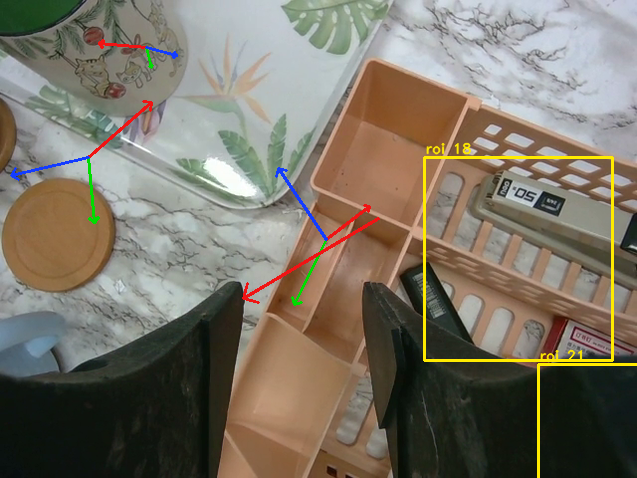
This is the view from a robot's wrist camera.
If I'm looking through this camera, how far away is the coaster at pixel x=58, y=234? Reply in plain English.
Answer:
Maybe 30.5 cm.
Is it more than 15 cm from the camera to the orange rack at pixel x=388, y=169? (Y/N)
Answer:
Y
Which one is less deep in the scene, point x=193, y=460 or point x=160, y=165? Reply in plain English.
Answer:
Point x=193, y=460 sits closer.
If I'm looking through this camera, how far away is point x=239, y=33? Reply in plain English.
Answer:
I'd estimate 31.5 cm.
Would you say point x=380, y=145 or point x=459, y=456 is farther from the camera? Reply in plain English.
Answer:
Point x=380, y=145, it's more distant.
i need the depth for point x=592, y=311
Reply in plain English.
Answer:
About 21.3 cm.
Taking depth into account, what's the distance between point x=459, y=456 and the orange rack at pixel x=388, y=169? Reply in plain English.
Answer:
About 26.0 cm, straight-line.
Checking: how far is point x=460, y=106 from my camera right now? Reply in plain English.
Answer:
Roughly 22.8 cm.
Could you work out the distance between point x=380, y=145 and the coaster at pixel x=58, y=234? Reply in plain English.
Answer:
approx 26.2 cm
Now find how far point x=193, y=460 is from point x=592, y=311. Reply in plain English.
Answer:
The distance is about 21.8 cm.
